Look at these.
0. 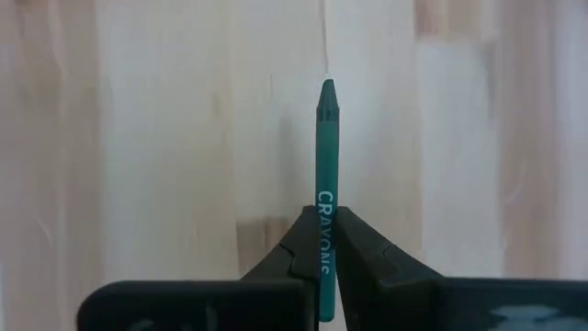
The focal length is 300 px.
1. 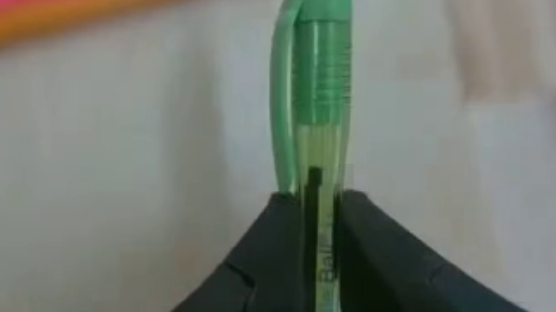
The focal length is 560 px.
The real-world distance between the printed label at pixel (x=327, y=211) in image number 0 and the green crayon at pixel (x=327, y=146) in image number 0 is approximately 2.2 centimeters.
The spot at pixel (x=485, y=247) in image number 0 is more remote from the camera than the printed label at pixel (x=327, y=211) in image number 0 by 4.9 centimeters.
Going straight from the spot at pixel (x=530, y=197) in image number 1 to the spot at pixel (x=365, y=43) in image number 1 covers 7.0 centimeters.
